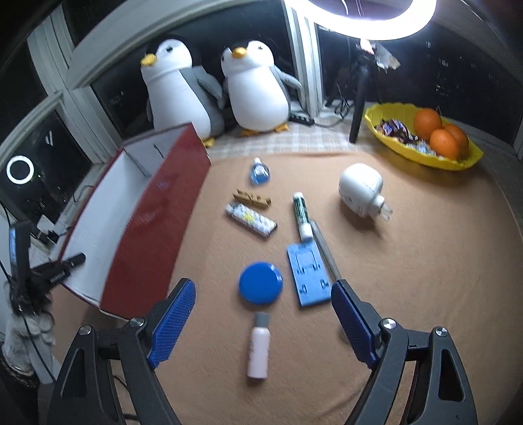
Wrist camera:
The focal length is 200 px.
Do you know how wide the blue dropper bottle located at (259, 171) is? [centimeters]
Around 3.3 cm, I'd say.
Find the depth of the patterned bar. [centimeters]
I'd estimate 27.3 cm.
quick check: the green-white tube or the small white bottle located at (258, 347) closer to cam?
The small white bottle, it seems.
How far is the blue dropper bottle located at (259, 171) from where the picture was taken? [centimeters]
Somewhere near 31.4 cm.
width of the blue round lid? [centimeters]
Roughly 5.0 cm.
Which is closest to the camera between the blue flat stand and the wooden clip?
The nearer one is the blue flat stand.
